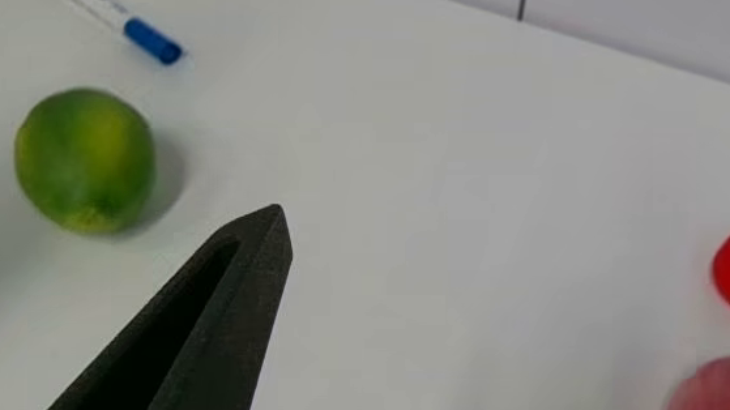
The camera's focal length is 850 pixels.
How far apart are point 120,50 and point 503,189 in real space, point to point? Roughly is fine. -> Around 277 millimeters
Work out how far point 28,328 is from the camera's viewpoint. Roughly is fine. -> Around 434 millimeters
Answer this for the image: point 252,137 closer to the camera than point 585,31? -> Yes
